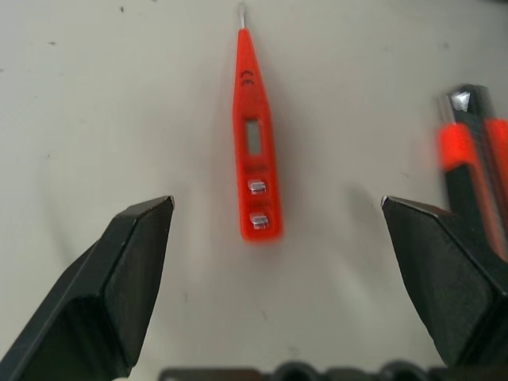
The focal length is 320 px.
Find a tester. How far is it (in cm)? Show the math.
Position in the image: (252, 151)
Edges: (233, 124), (270, 121)
Size in pixels = sqrt((270 - 233)**2 + (124 - 121)**2) = 37 px
Real size ~ 1.7 cm
Distance from the camera = focal length * real size / size in pixels = 320 * 1.7 / 37 = 14.7 cm
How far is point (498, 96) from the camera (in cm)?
15.8
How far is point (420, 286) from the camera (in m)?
0.08
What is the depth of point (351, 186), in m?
0.15
